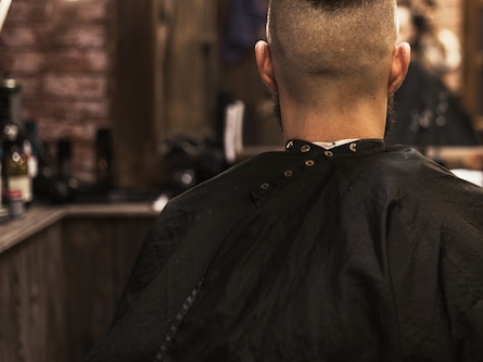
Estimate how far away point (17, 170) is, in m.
2.96
